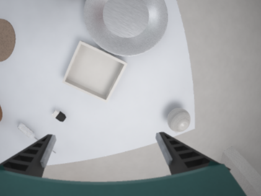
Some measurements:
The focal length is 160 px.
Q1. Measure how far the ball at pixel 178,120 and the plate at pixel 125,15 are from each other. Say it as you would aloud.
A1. Two hundred forty-two millimetres.

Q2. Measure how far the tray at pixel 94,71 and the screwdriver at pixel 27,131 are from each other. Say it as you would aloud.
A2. Two hundred twenty-six millimetres.

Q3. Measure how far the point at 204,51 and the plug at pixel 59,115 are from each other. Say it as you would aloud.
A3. One thousand eighty-four millimetres.

